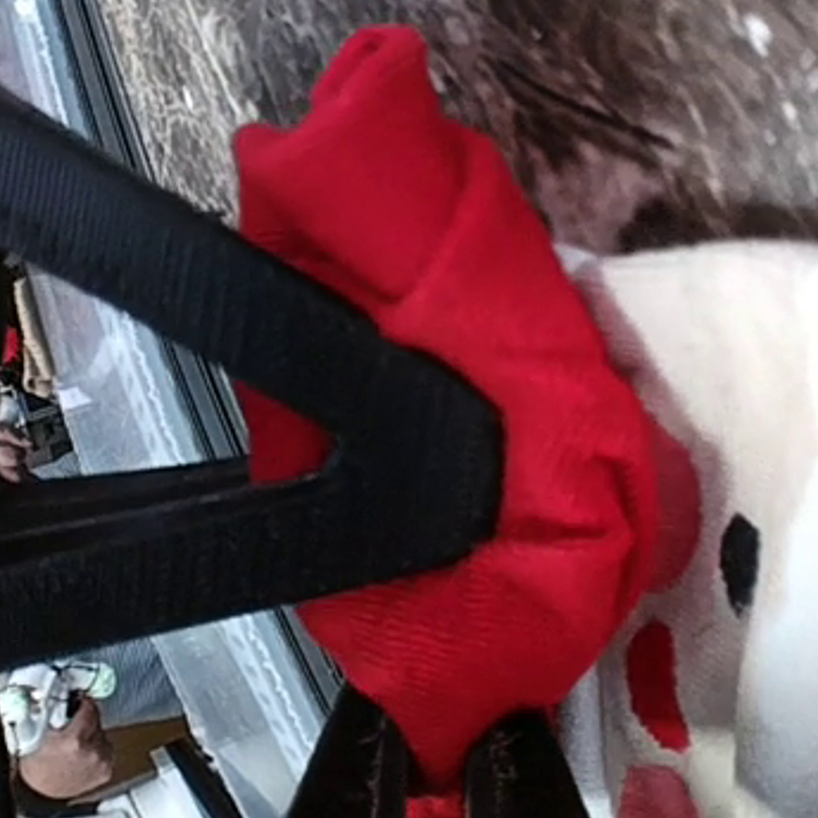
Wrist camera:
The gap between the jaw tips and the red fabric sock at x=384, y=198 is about 6.7 cm.
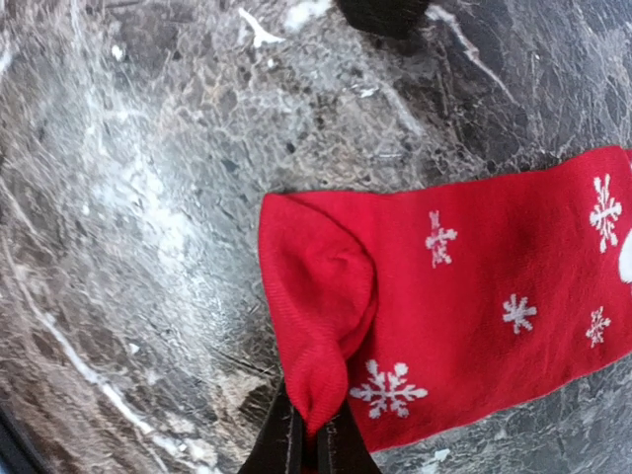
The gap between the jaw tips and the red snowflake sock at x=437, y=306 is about 4.9 cm.
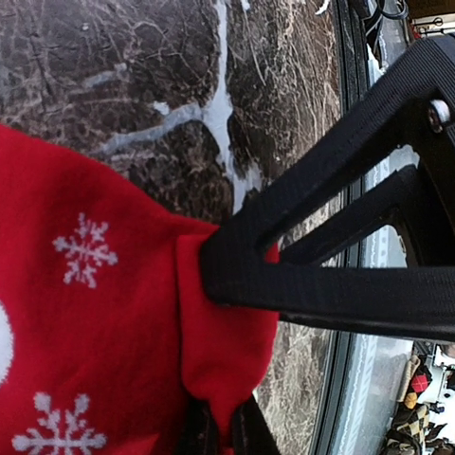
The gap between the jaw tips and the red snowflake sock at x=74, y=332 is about 5.5 cm.
